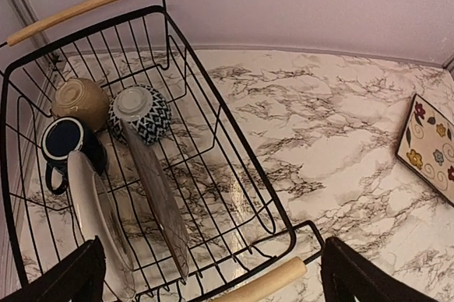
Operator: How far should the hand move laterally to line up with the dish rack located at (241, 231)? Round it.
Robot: Best guess: 2 inches to the right.
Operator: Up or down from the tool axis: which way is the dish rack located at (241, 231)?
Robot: The gripper should go down.
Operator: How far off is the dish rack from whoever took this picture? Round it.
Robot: The depth is 15 inches.
